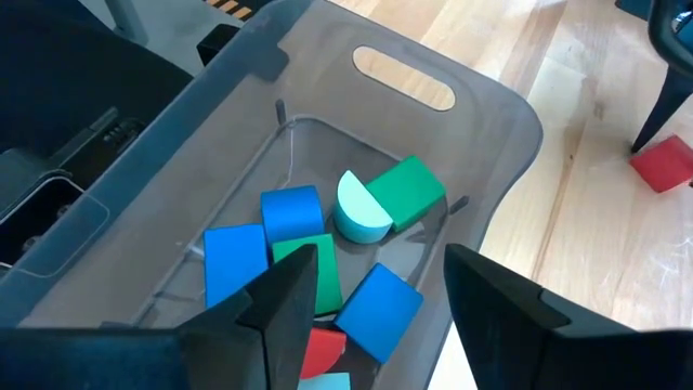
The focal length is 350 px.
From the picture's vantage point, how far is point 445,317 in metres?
0.193

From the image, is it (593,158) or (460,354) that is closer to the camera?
(460,354)

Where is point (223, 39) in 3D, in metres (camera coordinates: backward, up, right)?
(-0.245, 0.110, -0.088)

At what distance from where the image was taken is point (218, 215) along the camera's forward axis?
19.8cm

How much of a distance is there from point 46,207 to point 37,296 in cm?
4.8

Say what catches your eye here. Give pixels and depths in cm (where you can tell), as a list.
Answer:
- clear bin (475,129)
- block (662,164): 23.8 cm

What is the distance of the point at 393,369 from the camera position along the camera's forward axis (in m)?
0.180

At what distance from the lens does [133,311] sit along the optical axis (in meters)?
0.174

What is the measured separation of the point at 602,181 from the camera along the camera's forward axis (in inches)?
9.56

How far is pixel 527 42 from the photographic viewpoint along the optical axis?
11.38 inches

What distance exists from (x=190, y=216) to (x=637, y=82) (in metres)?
0.354

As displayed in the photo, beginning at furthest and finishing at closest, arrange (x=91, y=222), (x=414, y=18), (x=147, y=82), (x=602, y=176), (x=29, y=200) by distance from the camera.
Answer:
1. (x=147, y=82)
2. (x=414, y=18)
3. (x=602, y=176)
4. (x=91, y=222)
5. (x=29, y=200)

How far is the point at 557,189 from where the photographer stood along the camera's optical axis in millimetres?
236

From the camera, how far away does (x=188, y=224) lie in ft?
0.637

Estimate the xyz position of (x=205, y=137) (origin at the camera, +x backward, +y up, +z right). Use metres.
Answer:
(-0.216, 0.037, -0.089)

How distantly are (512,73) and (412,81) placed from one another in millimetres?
84

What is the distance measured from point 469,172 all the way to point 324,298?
5.13 inches

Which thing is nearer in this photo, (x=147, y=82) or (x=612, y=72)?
(x=612, y=72)
